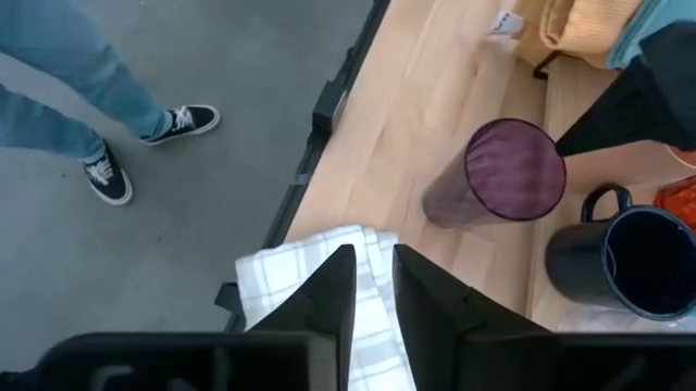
The off-center distance of the dark mug @ 631,261 from the gripper centerline is 300 mm to the right.
In the tool frame, the up-or-down offset from the tool line to the dark mug @ 631,261 is 143 mm down.
The remaining forward travel before the fingers are even with the dark mug @ 631,261 is 237 mm.
